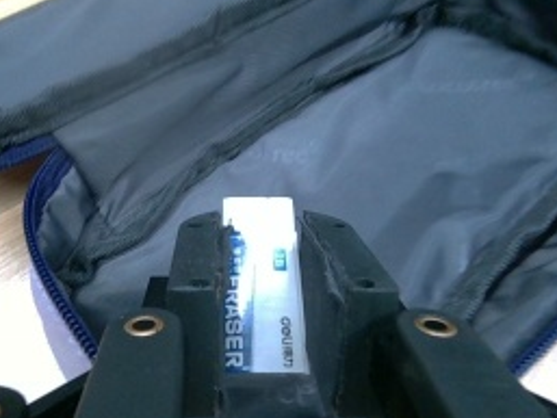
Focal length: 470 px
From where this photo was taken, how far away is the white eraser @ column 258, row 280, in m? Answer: 0.108 m.
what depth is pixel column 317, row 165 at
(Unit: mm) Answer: 175 mm.
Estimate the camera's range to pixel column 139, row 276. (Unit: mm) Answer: 145 mm.
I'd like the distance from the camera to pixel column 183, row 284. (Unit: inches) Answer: 3.0 in.
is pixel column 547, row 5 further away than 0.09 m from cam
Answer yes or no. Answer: Yes.
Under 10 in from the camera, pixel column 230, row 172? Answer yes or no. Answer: Yes.
